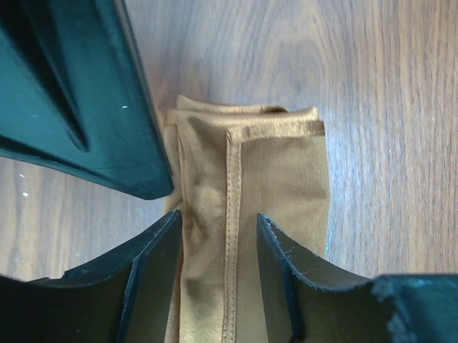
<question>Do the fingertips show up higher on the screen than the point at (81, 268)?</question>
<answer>Yes</answer>
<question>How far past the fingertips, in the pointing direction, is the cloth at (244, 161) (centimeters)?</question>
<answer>2.4 cm</answer>
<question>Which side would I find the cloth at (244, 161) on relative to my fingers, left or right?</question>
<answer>Right</answer>
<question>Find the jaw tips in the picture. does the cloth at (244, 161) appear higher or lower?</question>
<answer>Higher</answer>
